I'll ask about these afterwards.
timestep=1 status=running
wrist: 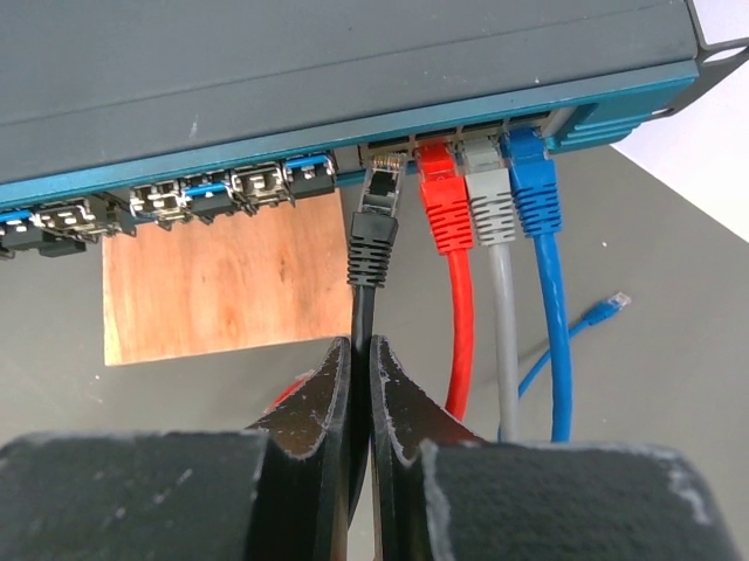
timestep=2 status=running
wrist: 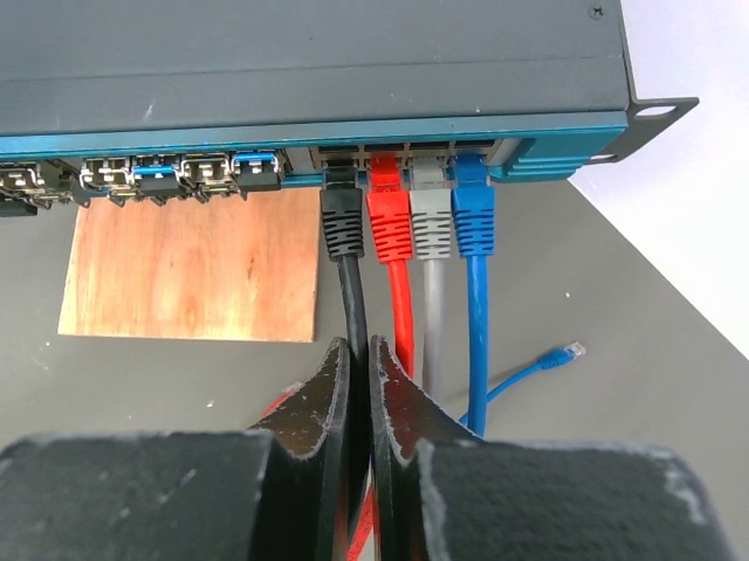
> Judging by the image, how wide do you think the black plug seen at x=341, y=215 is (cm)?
1.3 centimeters
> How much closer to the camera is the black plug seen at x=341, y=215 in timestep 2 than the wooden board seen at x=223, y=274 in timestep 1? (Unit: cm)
26.7 centimeters
